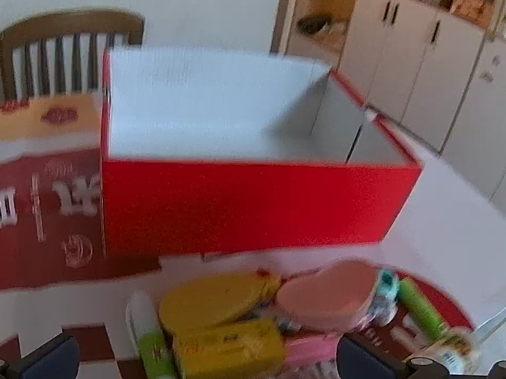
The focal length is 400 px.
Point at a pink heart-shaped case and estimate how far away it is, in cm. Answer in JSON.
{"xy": [325, 296], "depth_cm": 26.6}
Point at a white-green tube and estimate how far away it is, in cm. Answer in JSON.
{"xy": [154, 366], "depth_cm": 24.8}
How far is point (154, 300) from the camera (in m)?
0.308
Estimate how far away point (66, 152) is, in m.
0.453
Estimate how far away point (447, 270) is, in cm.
38.0
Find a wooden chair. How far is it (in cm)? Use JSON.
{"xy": [70, 23], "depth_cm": 99.4}
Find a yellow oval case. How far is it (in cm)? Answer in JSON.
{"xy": [207, 305], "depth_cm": 27.8}
